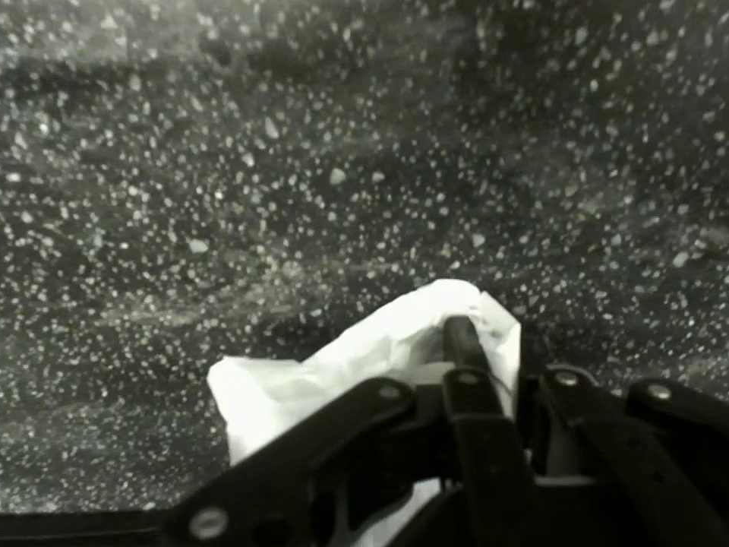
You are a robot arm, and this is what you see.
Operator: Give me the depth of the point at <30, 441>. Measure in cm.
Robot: Roughly 20.7 centimeters
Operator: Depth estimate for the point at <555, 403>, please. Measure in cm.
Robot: Roughly 11.7 centimeters
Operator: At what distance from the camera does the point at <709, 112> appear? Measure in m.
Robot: Roughly 0.135 meters
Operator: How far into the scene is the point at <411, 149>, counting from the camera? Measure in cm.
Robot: Roughly 14.6 centimeters
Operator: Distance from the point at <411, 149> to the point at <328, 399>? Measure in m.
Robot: Roughly 0.070 meters
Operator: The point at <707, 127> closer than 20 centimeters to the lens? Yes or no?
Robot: Yes
